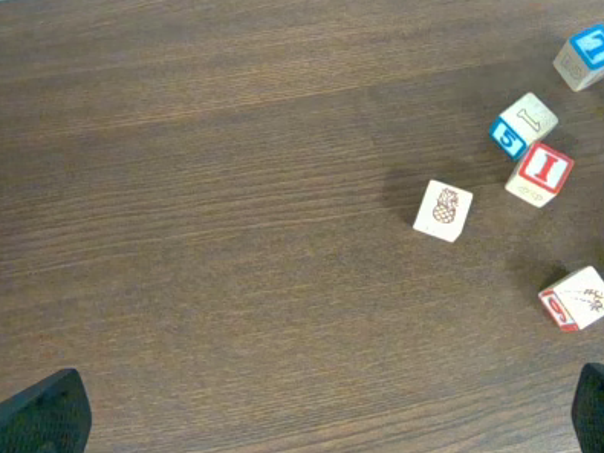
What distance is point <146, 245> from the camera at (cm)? 37.8
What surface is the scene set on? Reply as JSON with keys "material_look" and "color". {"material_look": "wood grain", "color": "dark brown"}
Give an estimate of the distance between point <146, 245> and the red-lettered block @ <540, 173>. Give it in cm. 28.7
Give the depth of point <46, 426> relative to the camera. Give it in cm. 8.4
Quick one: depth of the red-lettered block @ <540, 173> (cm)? 32.8
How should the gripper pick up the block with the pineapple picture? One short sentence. Align the jaws with two opposite side faces and close gently, since it has clear space around it.
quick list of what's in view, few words Five toy blocks, dark gripper tips, wooden surface
